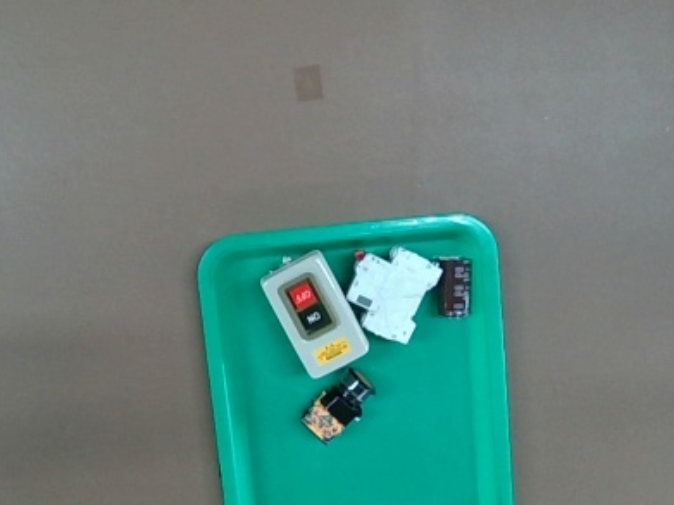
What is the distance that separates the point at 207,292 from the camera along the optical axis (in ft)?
1.92

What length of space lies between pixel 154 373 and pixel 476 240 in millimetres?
316

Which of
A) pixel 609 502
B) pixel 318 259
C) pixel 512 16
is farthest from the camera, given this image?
pixel 609 502

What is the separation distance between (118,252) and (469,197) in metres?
0.32

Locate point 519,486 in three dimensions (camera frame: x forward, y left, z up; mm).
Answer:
(636, -175, -225)

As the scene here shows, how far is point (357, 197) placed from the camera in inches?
23.84

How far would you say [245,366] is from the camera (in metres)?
0.61

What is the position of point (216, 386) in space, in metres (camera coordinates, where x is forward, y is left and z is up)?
(0.589, 0.108, -0.121)

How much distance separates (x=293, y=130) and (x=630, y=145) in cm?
30.1

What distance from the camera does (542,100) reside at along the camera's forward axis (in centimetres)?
61.0

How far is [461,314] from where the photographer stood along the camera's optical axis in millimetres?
595

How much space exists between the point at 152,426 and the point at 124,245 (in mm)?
171

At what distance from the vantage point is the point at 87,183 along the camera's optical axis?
589 millimetres

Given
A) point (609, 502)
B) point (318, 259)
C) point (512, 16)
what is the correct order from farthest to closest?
point (609, 502)
point (512, 16)
point (318, 259)

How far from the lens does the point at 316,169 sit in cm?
60.2

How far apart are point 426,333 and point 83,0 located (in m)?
0.42

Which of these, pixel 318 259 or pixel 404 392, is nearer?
pixel 318 259

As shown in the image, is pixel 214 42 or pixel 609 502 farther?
pixel 609 502

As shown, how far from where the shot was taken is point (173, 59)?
23.08 inches

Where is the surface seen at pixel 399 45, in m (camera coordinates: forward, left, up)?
(0.598, -0.053, 0.180)

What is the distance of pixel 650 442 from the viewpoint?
0.64m

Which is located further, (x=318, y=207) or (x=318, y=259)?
(x=318, y=207)

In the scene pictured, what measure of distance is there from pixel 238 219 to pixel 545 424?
346 millimetres
